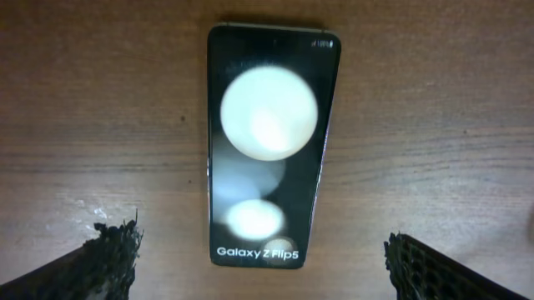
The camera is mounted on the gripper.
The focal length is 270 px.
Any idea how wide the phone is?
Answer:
Around 7.1 cm across.
